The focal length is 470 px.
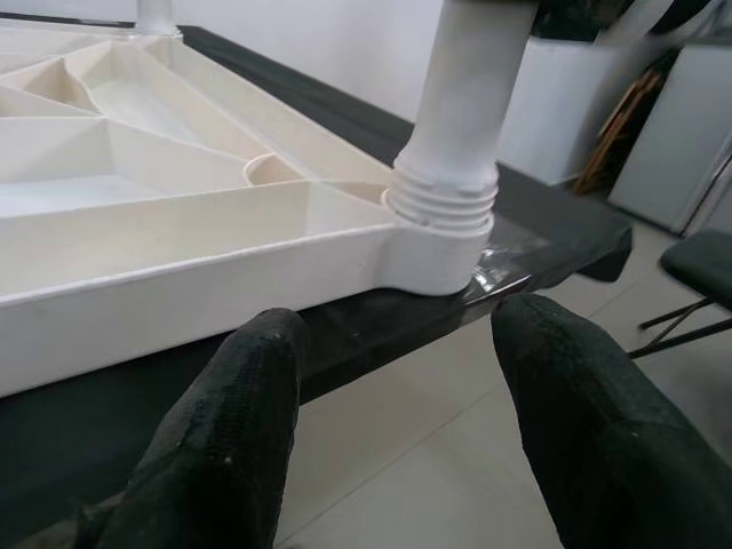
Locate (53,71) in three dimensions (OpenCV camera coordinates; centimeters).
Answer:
(-23.9, -15.4, 35.6)

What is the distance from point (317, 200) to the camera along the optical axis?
25.4 centimetres

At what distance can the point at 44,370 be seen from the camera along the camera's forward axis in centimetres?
16.3

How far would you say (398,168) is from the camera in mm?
233

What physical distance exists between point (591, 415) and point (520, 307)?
0.029 metres

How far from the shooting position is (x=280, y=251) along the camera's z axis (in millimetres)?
192

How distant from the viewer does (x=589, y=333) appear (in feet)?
0.246

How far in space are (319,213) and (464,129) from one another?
0.088 meters

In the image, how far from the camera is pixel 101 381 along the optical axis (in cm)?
17.4

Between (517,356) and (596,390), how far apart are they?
0.022 metres

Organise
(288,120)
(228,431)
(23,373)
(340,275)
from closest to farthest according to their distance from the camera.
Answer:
(228,431), (23,373), (340,275), (288,120)

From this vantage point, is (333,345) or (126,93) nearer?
(333,345)

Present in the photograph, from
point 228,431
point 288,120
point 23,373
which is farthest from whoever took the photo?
point 288,120

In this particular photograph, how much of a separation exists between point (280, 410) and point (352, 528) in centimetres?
87.5

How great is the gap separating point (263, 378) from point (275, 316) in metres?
0.021

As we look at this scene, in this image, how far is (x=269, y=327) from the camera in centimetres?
8.6

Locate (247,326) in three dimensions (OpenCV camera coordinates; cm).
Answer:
(-2.2, 1.0, 8.7)

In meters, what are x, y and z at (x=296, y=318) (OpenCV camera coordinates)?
(-0.015, 0.009, 0.096)

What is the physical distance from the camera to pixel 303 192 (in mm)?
250

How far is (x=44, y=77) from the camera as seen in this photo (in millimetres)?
345

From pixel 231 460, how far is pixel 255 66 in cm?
64.6

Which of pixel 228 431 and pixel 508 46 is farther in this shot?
pixel 508 46

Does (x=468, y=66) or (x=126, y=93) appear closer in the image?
(x=468, y=66)
